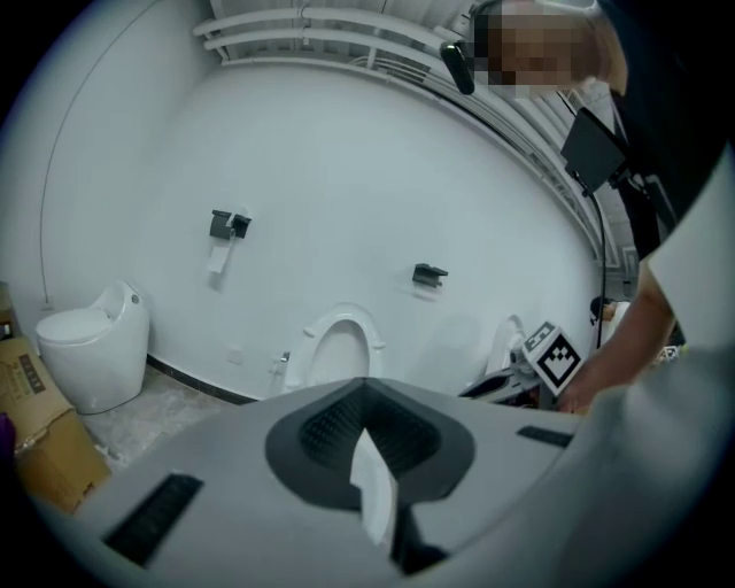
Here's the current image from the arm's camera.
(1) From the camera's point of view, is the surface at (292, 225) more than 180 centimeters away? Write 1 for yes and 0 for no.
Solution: 0
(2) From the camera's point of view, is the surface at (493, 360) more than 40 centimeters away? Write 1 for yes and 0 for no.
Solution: 1
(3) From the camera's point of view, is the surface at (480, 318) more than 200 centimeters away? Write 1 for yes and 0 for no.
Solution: 0
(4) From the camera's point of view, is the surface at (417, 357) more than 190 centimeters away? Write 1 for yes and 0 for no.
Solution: 0
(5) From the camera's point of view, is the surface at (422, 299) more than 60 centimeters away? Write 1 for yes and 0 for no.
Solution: 1
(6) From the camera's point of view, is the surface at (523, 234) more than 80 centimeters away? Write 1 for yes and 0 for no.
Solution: 1
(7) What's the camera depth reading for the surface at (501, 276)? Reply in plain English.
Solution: I'd estimate 115.2 centimeters.
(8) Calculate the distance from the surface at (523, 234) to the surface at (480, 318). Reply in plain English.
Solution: It comes to 92.0 centimeters.
